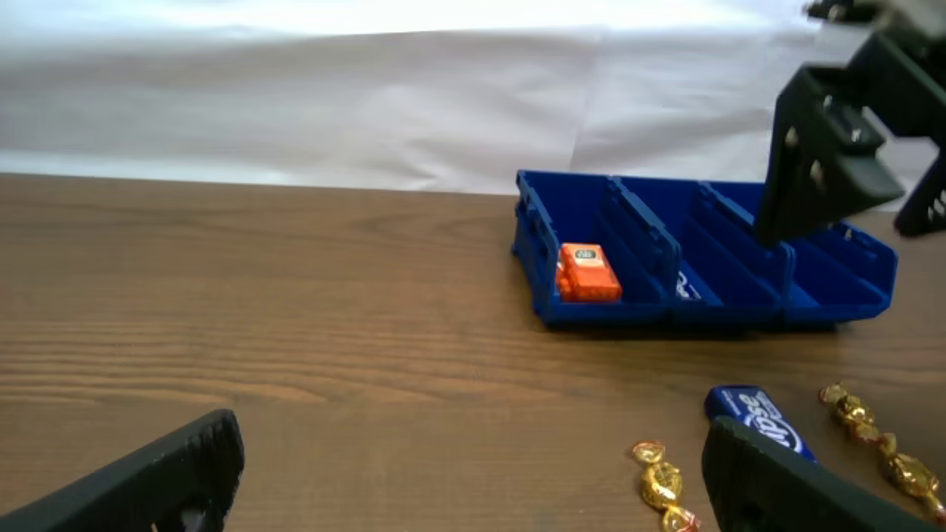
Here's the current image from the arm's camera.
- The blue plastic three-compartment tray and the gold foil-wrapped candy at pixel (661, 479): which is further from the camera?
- The blue plastic three-compartment tray.
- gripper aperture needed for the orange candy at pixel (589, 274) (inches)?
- Around 1.6 inches.
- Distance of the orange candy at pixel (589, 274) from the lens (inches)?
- Around 15.4 inches.
